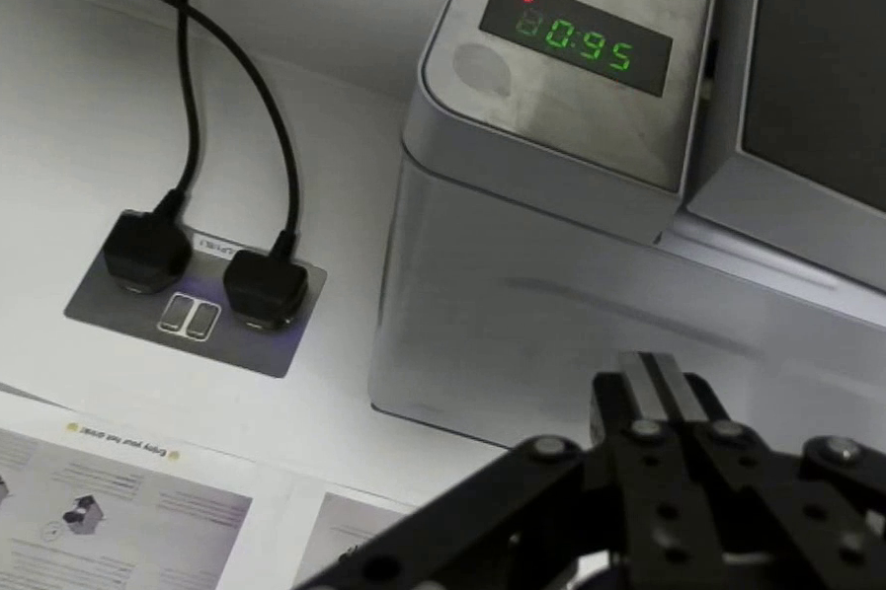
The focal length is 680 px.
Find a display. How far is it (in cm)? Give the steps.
Pixel: (534, 17)
Opposite edges: (488, 0), (666, 67)
Size in the image = √((666 - 488)² + (67 - 0)²) = 190 px
Physical size ≈ 5.6 cm
Depth = focal length × physical size / size in the image = 680 × 5.6 / 190 = 20.0 cm
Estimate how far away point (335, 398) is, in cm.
46.4
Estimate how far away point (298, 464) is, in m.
0.443
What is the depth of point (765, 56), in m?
0.183
